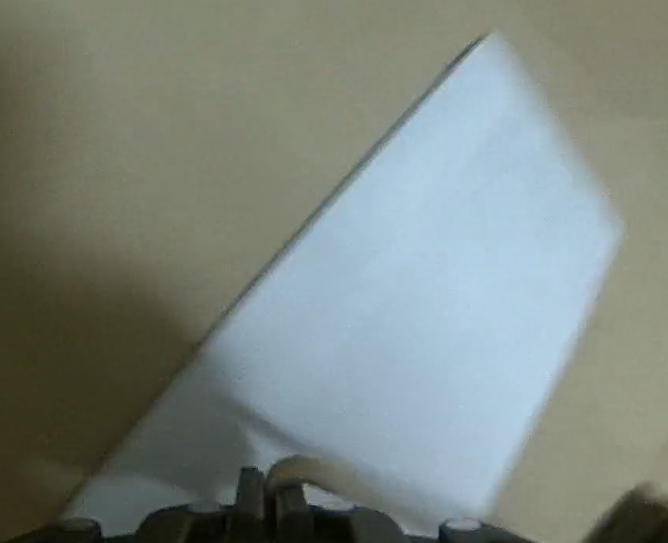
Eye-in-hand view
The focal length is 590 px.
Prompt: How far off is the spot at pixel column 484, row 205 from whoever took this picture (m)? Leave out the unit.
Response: 0.223

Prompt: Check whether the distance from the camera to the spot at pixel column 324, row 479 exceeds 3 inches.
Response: Yes

